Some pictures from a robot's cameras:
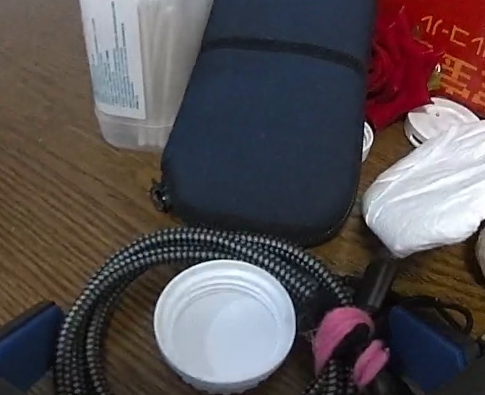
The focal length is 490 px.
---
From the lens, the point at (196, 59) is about 198 mm away.
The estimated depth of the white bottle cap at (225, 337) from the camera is 137 mm.
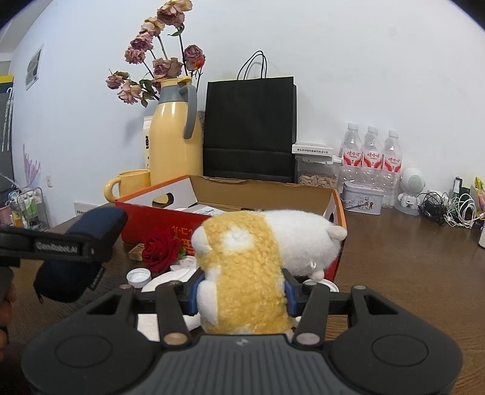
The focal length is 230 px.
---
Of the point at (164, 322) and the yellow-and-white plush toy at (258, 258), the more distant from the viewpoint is the yellow-and-white plush toy at (258, 258).
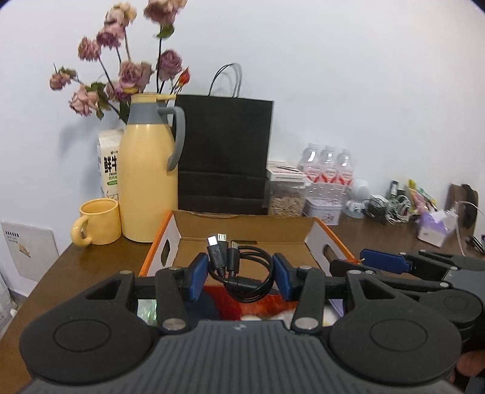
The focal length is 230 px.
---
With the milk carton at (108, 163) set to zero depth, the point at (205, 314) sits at -241 mm.
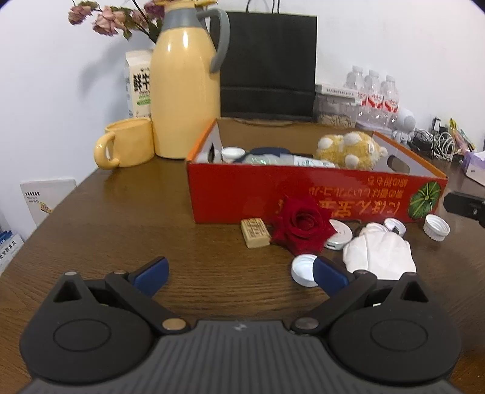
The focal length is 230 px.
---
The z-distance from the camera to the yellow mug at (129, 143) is 366 mm.
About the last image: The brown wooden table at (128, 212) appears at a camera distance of 260 mm.
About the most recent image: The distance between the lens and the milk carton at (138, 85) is 406 mm.
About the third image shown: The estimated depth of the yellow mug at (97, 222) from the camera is 407 mm.
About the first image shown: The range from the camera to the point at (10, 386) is 70 mm.
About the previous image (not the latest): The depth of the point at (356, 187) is 703 mm.
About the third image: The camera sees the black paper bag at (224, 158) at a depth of 576 mm.
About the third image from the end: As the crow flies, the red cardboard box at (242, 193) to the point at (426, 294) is 396 mm.
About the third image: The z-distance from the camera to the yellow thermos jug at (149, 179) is 423 mm.
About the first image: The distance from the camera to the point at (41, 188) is 196 mm.
